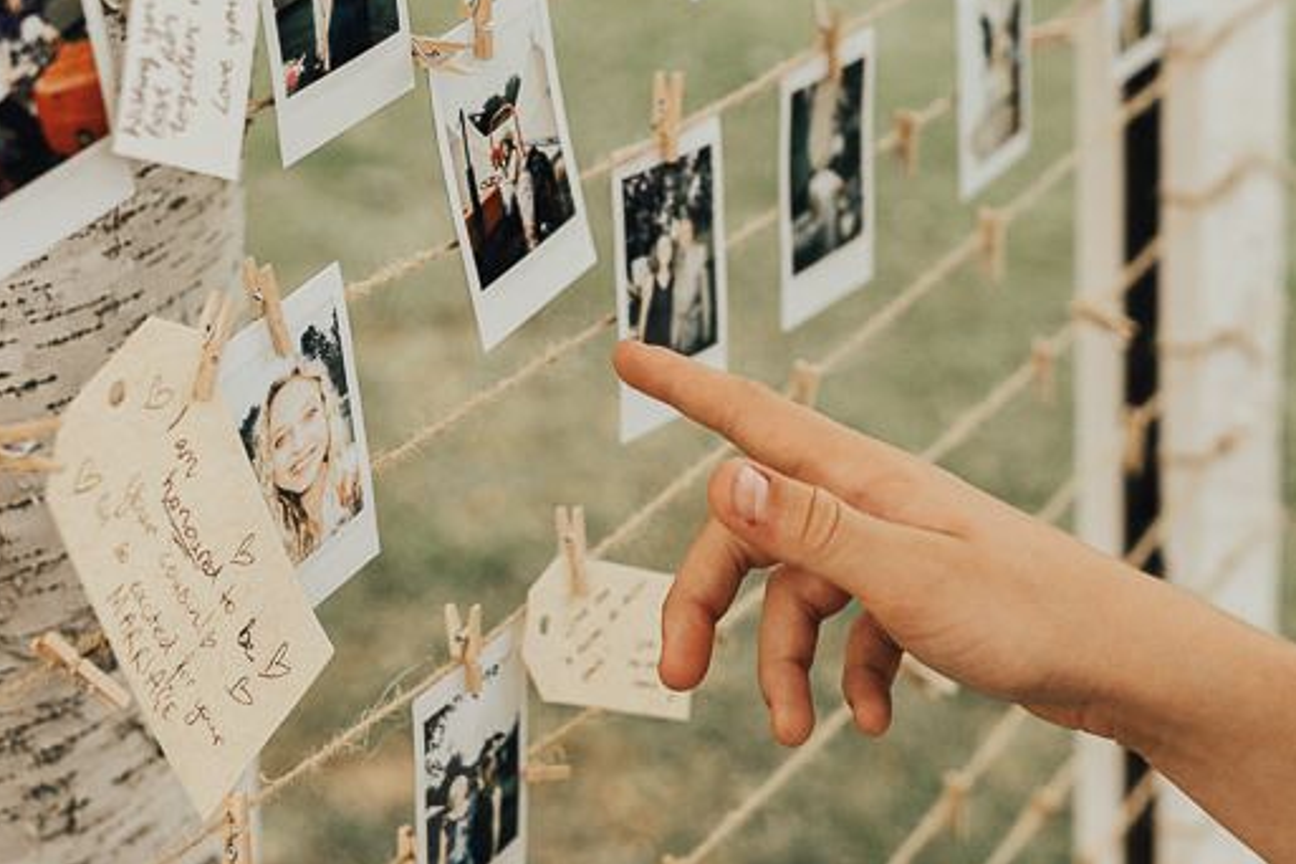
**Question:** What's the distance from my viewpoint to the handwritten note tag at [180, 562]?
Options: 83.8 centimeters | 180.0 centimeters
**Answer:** 83.8 centimeters

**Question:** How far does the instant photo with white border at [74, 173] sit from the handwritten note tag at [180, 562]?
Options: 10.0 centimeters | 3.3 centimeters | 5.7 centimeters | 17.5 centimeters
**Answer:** 10.0 centimeters

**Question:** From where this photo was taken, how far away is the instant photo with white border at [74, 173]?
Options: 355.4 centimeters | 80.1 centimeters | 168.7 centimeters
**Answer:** 80.1 centimeters

